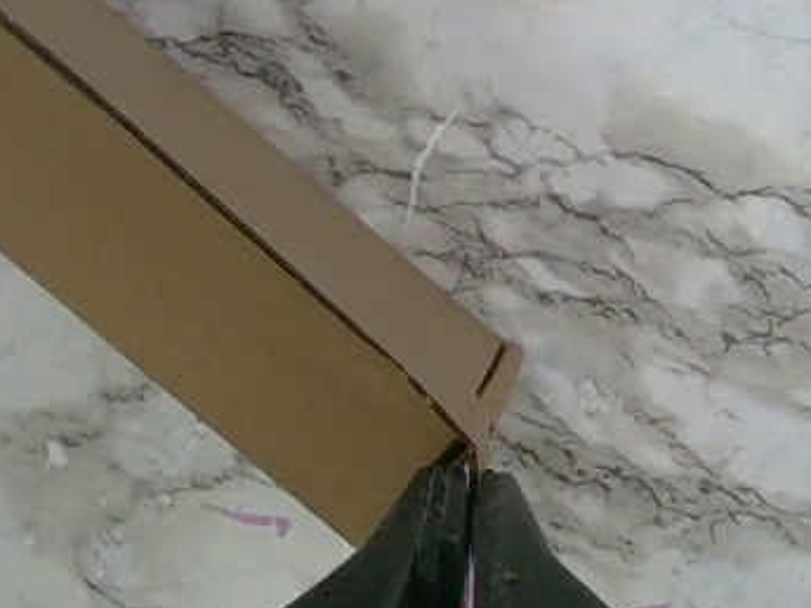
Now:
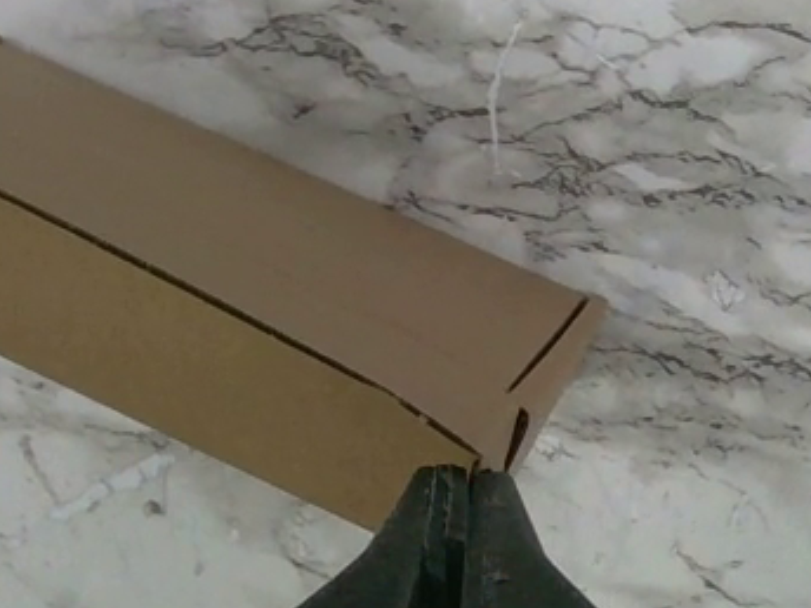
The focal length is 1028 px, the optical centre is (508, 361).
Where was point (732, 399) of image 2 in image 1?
[576, 503]
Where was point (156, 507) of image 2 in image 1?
out of view
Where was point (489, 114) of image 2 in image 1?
[412, 179]
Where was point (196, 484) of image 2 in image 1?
[2, 477]
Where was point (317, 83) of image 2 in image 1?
[250, 105]
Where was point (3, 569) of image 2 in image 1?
out of view
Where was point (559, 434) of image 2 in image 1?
hidden
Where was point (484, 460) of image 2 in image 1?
on the gripper
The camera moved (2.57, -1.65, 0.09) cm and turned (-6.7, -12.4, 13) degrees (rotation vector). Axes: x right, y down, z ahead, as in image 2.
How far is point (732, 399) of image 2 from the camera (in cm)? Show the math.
In image 1: (576, 503)
Lens distortion: small
Corrected for the turn = (576, 503) rotated by (6.7, 12.4, -13) degrees = (821, 340)
Parallax in x = 821 - 732 = 89 px
Pixels from centre = 821 - 508 = 313 px
Depth = (focal length * move right - pixels from centre * move ahead) / parallax = (1028 * 2.57 - 313 * 0.09) / 89 = (2641.96 - 28.17) / 89 = 2613.79 / 89 = 29.4 cm
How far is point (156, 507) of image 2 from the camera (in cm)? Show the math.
In image 1: out of view, so can't triangulate
Depth ~ 33.8 cm
